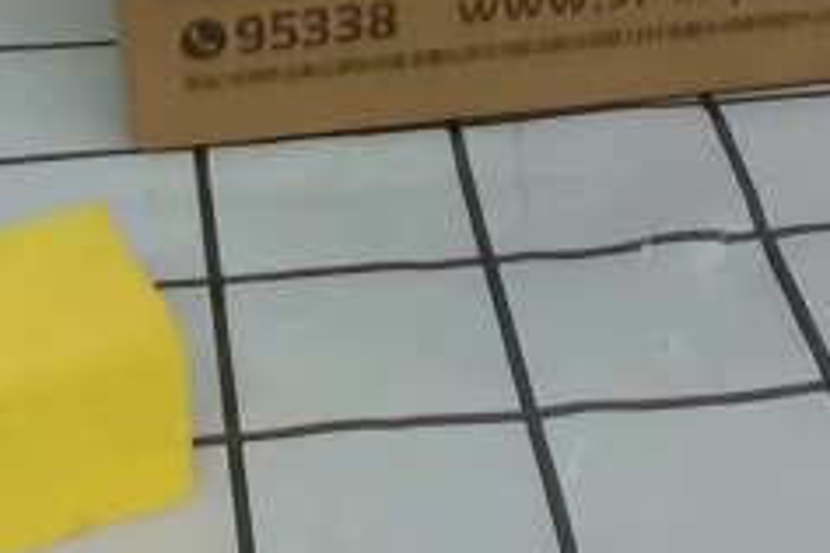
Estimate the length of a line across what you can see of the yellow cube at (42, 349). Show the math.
True size ≈ 4.9 cm
Edge pixels: (7, 232), (95, 527)
Apparent size = √((95 − 7)² + (527 − 232)²) = 308 px
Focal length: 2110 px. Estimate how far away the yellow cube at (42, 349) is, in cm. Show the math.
Distance from the camera = focal length × true size / apparent size = 2110 × 4.9 / 308 = 33.6 cm
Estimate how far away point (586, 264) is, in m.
0.377
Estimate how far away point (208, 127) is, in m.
0.402
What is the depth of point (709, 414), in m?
0.346
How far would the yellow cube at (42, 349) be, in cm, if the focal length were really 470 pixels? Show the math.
Distance from the camera = focal length × true size / apparent size = 470 × 4.9 / 308 = 7.5 cm
